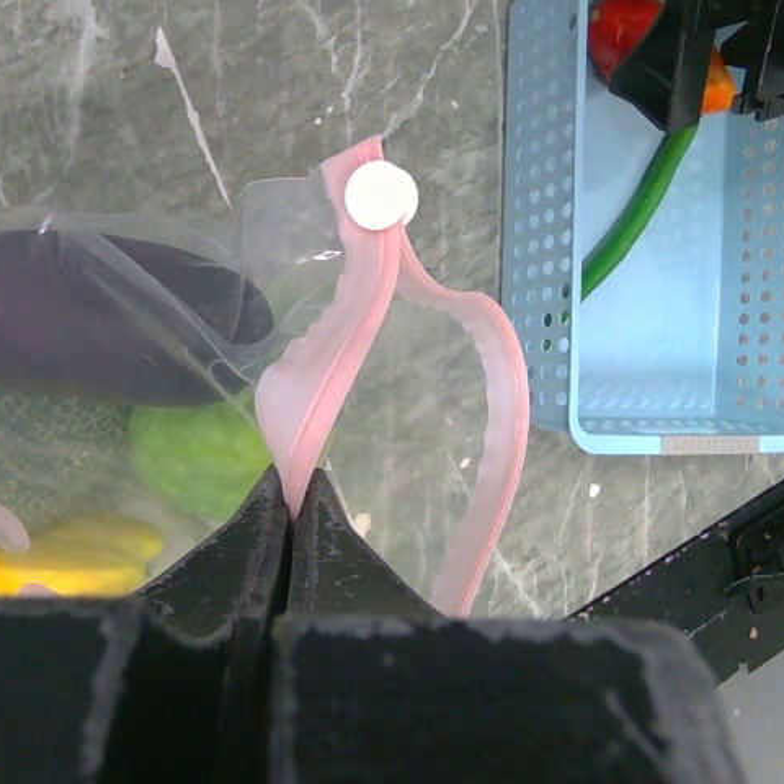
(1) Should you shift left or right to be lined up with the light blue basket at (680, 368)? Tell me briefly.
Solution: That's right.
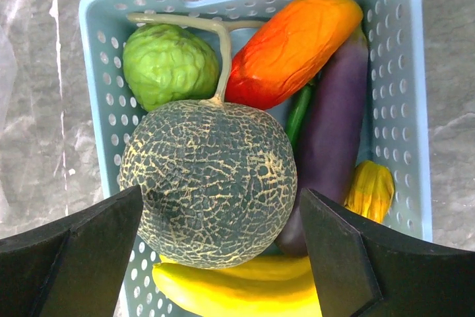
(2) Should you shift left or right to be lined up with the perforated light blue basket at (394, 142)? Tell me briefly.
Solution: That's right.
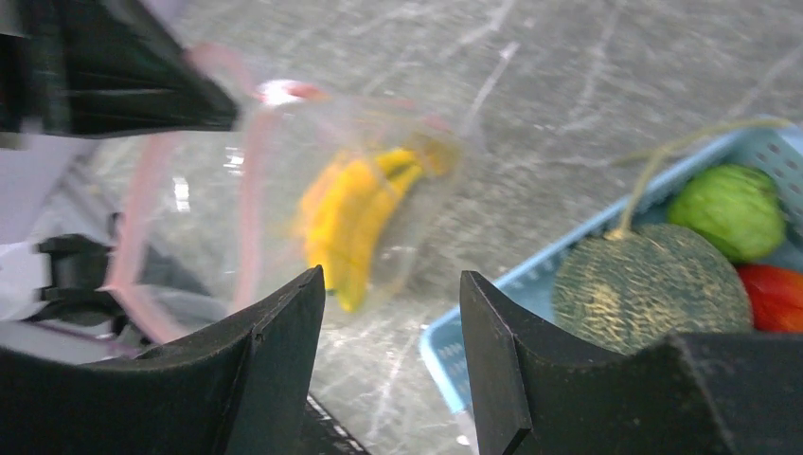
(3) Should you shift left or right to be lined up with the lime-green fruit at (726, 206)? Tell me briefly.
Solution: That's right.
